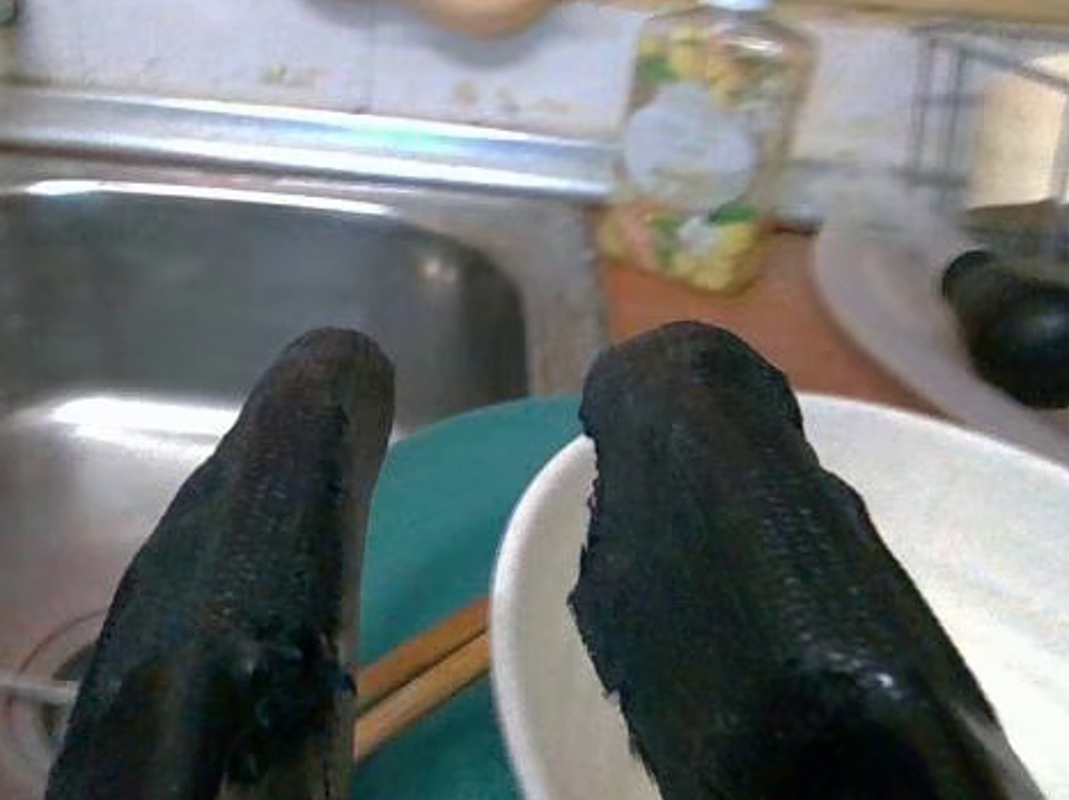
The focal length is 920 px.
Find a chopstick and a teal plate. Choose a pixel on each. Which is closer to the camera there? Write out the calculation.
Chopstick: pixel (418, 677), depth ≈ 16.9 cm
Teal plate: pixel (453, 482), depth ≈ 23.6 cm
Depths: 16.9 < 23.6
Closer: chopstick
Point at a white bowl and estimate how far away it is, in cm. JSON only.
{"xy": [1024, 553], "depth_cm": 19.7}
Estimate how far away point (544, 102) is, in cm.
55.8
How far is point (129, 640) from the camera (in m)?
0.061
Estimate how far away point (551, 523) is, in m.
0.175
